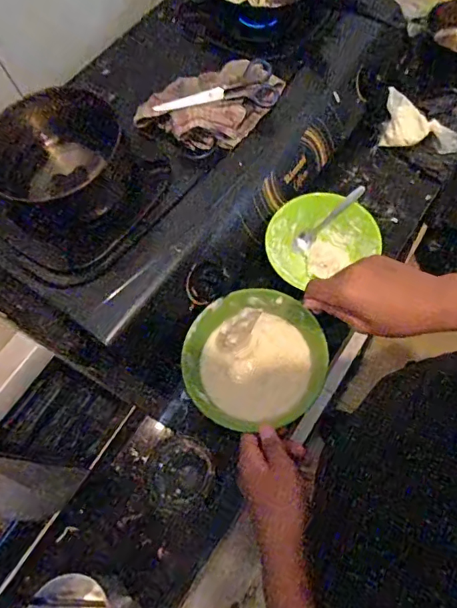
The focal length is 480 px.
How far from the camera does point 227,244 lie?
2.110 feet

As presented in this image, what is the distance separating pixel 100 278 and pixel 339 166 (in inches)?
16.03

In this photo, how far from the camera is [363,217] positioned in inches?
25.66

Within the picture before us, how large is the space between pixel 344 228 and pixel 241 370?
252mm

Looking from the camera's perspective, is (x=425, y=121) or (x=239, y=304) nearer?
(x=239, y=304)

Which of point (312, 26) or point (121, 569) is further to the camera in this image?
point (312, 26)

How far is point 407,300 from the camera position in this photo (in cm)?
45.5

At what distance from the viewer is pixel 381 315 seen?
18.23 inches

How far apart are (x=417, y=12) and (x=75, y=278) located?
804 millimetres

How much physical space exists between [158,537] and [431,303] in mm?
419

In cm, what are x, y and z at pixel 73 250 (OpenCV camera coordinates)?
(-18.9, -6.8, 61.1)

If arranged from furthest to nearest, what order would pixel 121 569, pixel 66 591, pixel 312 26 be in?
1. pixel 312 26
2. pixel 121 569
3. pixel 66 591

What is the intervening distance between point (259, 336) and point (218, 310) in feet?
0.200

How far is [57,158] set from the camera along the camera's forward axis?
2.035ft

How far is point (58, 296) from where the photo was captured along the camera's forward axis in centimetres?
59.6

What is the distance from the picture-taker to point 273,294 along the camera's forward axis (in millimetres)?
611

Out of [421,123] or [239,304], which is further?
[421,123]

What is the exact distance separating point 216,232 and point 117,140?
0.180 metres

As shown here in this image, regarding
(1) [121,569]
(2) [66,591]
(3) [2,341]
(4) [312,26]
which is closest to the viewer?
(3) [2,341]

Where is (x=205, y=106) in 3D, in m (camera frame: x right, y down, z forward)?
(-0.029, -0.258, 0.617)

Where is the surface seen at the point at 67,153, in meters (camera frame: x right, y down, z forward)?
(-0.204, -0.194, 0.625)

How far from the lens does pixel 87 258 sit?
2.006 ft

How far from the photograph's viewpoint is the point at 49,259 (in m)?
0.604
